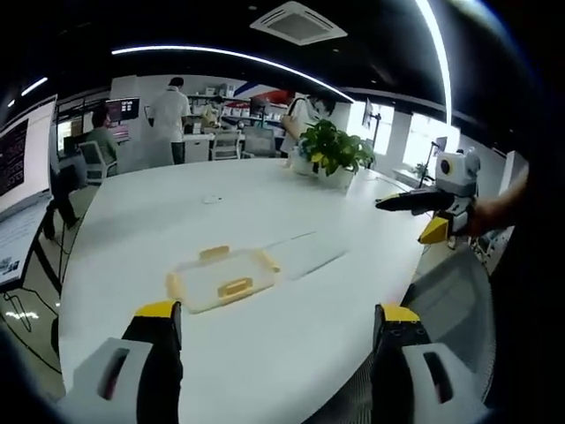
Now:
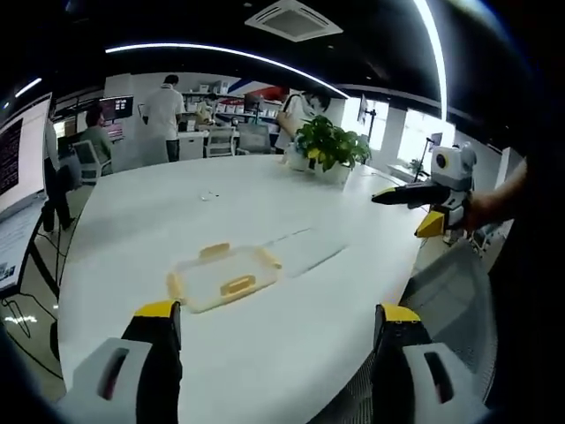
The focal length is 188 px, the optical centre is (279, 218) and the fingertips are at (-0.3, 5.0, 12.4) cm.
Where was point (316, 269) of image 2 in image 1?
[315, 273]
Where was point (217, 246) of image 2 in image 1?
[217, 249]
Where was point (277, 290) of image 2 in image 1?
[276, 292]
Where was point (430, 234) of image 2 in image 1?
[433, 240]
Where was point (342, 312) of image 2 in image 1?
[341, 316]
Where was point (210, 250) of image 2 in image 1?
[210, 252]
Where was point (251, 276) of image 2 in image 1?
[248, 279]
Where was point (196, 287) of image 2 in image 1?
[195, 288]
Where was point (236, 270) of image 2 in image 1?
[234, 273]
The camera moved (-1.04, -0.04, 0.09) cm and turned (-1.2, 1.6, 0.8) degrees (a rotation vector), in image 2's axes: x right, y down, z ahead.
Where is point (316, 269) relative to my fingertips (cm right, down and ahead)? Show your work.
Match in image 1: (315, 273)
Lens distortion: small
With the camera's turn undone = (315, 273) rotated by (1.2, -1.6, -0.8) degrees = (310, 268)
Disparity in x = 310 - 316 = -6 px, too small to triangulate
Depth by eye ≈ 36.3 cm
Right of the camera ≈ 7.4 cm
Down from the camera ≈ 10.3 cm
Offset = (right, down, depth) - fingertips = (7.4, 10.3, 36.3) - (-0.3, 5.0, 12.4) = (7.7, 5.3, 23.9) cm
Would closing now pinch that exact spot? no
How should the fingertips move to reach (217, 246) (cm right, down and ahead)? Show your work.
Match in image 1: (217, 249)
Lens distortion: small
With the camera's turn undone = (217, 249) rotated by (1.2, -1.6, -0.8) degrees = (212, 246)
Disparity in x = 212 - 217 = -5 px, too small to triangulate
Depth by eye ≈ 33.2 cm
Right of the camera ≈ -11.5 cm
Down from the camera ≈ 5.2 cm
Offset = (right, down, depth) - fingertips = (-11.5, 5.2, 33.2) - (-0.3, 5.0, 12.4) = (-11.2, 0.2, 20.8) cm
Would closing now pinch that exact spot? no
